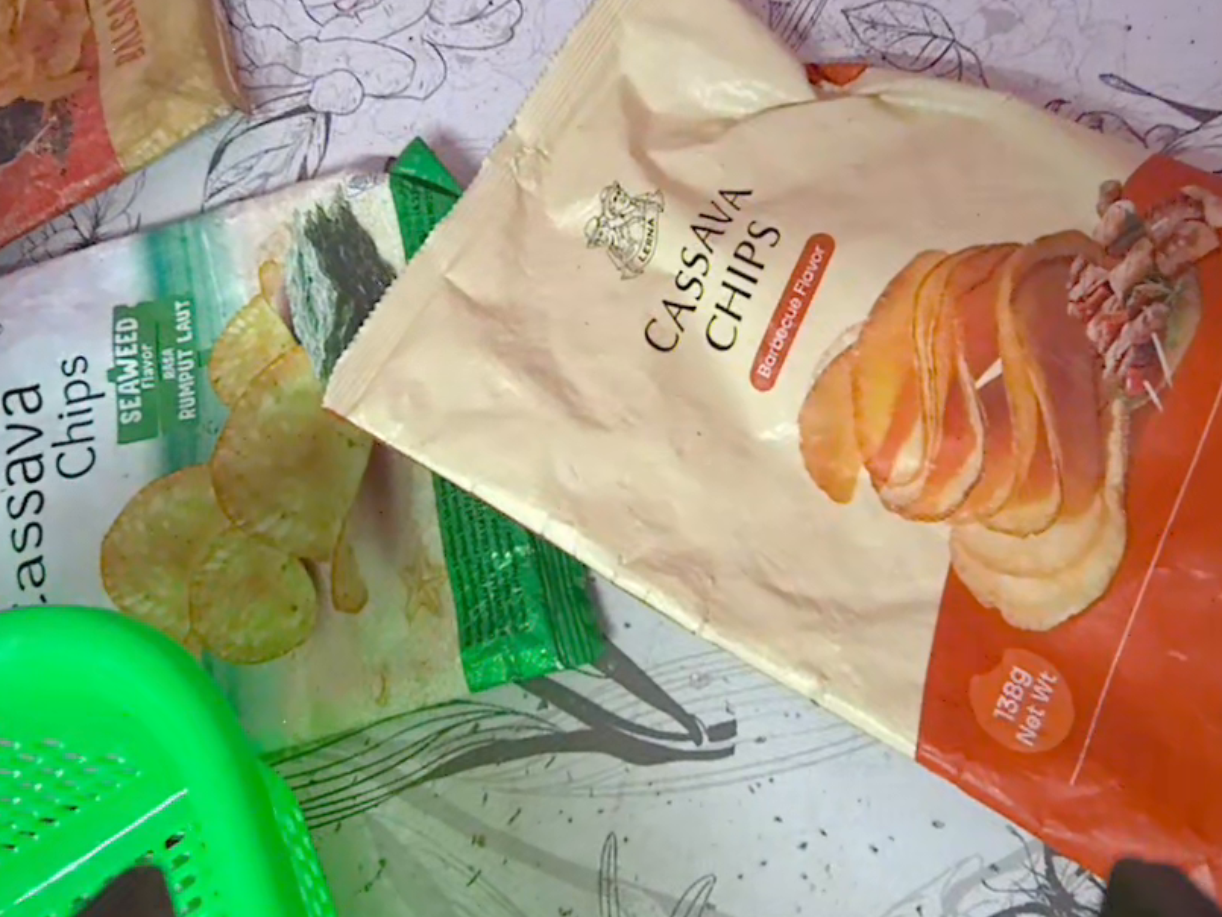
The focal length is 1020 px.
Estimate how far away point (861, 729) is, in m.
0.277
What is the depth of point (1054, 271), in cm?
30.6
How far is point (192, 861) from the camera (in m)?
0.314
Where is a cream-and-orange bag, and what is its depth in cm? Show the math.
Position in the image: (947, 392)
Edges: (779, 678), (1007, 98)
Apparent size = sqrt((1007 - 779)**2 + (678 - 98)**2) = 623 px
Real size ~ 18.3 cm
Distance = focal length * real size / apparent size = 1020 * 18.3 / 623 = 30.0 cm
